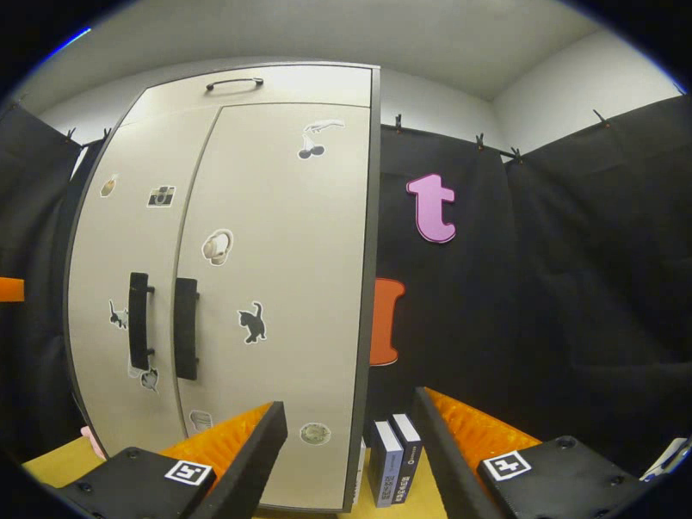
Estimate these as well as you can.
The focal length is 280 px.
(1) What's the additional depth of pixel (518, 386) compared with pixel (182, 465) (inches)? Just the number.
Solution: 30.9
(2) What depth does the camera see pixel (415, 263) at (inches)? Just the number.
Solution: 37.9
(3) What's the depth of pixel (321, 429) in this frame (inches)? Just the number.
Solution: 12.8
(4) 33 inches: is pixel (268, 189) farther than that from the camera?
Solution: Nope.
